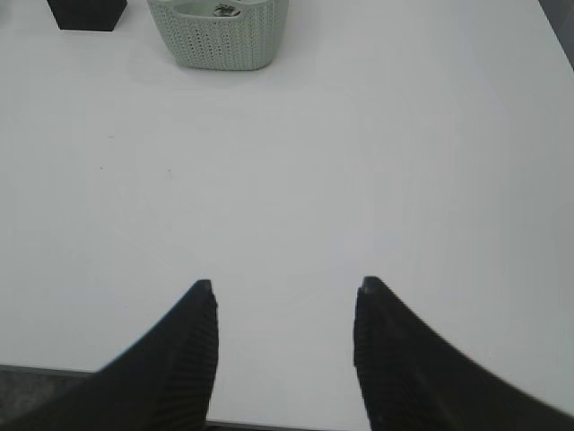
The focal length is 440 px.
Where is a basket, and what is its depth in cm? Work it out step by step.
Location: (221, 35)
Endpoints: (160, 35), (282, 35)
Size in the image = 282 - 160 = 122 px
Actual size ≈ 13.7 cm
Depth = focal length · actual size / size in the image = 440 · 13.7 / 122 = 49.4 cm
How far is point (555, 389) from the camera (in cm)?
31.2
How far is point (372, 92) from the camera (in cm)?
50.3
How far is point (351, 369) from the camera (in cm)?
32.1
